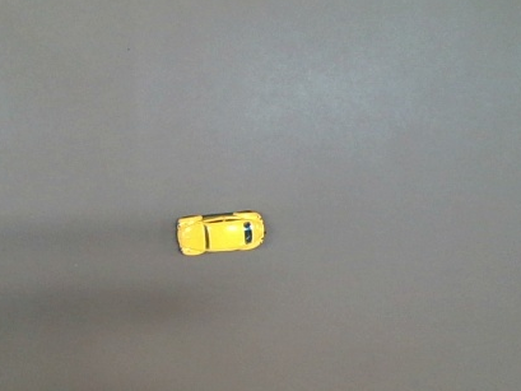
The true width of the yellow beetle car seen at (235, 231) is 4.4 centimetres.
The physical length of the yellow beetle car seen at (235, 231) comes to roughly 10.6 centimetres.
